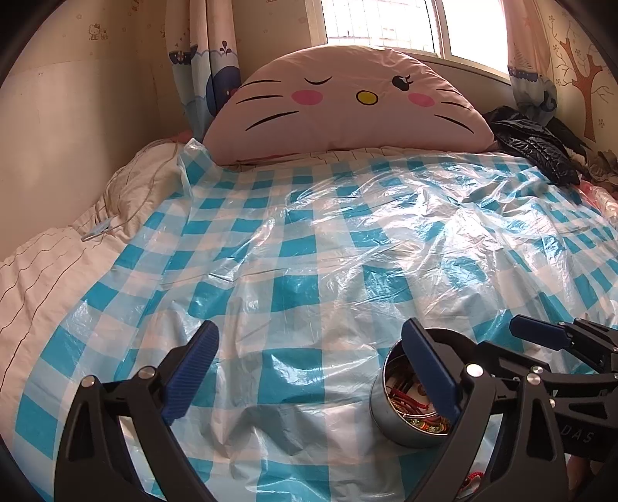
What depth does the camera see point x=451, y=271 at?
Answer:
27.3 cm
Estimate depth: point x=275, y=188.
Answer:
60.6 cm
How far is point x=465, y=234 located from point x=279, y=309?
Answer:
30.3 cm
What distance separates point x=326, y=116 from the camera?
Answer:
66.7 cm
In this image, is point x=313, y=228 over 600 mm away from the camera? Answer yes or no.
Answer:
no
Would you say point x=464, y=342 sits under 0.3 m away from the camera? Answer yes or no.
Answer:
yes
